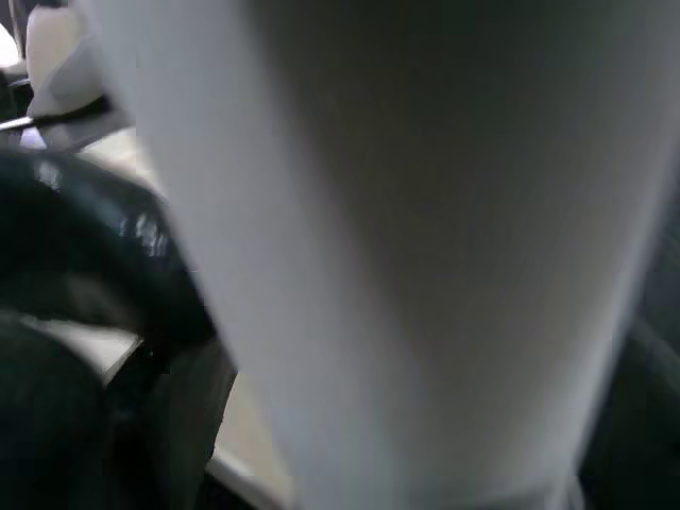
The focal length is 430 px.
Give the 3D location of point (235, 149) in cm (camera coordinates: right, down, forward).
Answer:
(-1.2, -1.2, 5.0)

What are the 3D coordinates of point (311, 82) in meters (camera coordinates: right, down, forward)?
(-0.003, -0.017, 0.044)

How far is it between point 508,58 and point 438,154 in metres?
0.011

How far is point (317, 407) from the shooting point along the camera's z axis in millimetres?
61

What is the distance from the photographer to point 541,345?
55 millimetres

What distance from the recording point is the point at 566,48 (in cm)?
4.2

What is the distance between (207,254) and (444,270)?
0.028 m

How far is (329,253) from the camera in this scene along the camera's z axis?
0.051 m

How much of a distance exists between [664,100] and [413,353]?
4.0cm

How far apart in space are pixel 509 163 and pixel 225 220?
3.5 cm

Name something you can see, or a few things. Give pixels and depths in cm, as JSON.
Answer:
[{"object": "leg", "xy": [425, 211], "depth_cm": 4.7}]

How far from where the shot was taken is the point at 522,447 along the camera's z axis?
61 millimetres

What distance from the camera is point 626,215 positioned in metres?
0.051

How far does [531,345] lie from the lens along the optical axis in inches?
2.14

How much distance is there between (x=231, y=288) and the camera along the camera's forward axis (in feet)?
0.180
